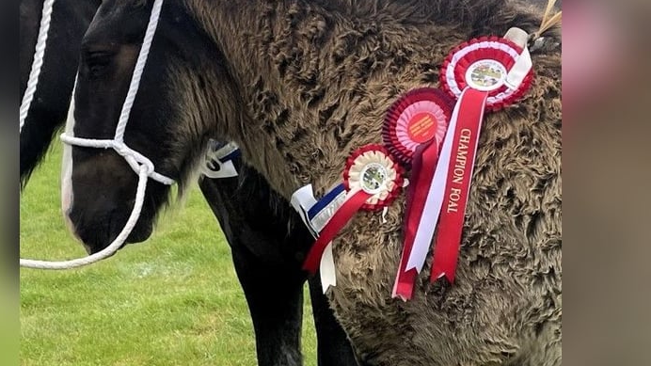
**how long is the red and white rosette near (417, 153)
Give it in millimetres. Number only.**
290

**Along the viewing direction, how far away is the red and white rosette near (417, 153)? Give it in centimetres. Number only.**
155.3

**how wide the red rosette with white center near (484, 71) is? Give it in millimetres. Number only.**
125

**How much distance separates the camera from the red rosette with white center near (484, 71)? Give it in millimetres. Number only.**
1568

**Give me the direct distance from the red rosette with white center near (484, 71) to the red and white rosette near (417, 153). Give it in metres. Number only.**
0.149

